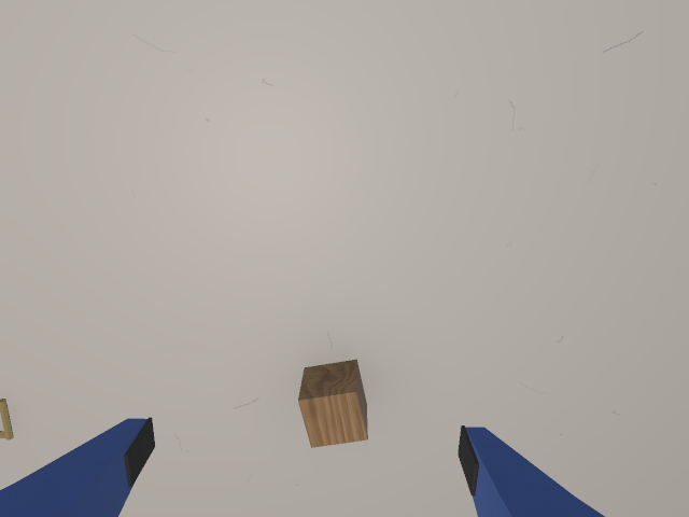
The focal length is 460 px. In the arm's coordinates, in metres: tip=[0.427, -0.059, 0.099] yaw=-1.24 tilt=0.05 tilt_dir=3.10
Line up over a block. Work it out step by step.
Block: at (334, 404)
Where the gripper would land: (320, 338)
Gap right in the picture ≈ 0.007 m
Gap up in the picture ≈ -0.015 m
Picture right, in the arm's axes = (cos(yaw), sin(yaw)) = (cos(-1.24), sin(-1.24)) = (0.325, -0.946)
Picture up, in the arm's axes = (-sin(yaw), cos(yaw)) = (0.946, 0.325)
Move = gap right × picture right + gap up × picture up = 0.007 × (0.325, -0.946) + (-0.015) × (0.946, 0.325) = (-0.012, -0.011) m
Target = tip + move = (0.427, -0.059) + (-0.012, -0.011) = (0.415, -0.070) m
Length of the move = √((-0.012)² + (-0.011)²) = 0.016 m
Lined up before moving (within 0.02 m)? 0.016 < 0.02, so yes
